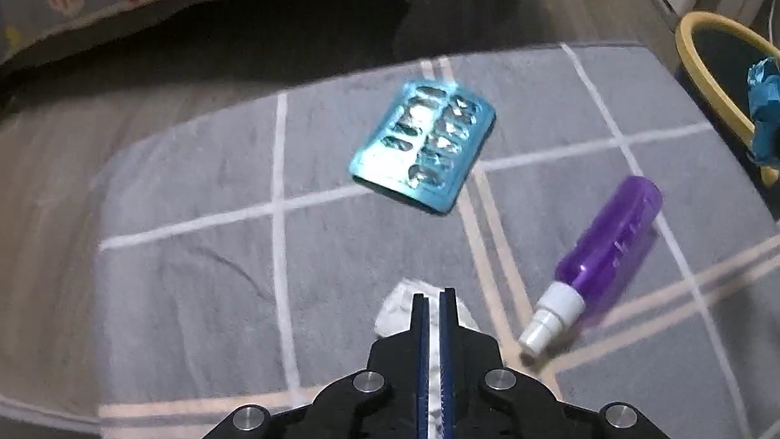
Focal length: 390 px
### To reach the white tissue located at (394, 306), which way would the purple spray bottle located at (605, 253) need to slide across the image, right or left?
Left.

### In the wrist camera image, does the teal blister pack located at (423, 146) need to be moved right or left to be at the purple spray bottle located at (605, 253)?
Right.

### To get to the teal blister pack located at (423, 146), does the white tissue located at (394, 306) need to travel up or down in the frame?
Up.

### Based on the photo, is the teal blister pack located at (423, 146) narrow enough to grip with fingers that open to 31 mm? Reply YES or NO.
NO.

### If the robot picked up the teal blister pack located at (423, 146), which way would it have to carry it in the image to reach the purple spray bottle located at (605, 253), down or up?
Down.

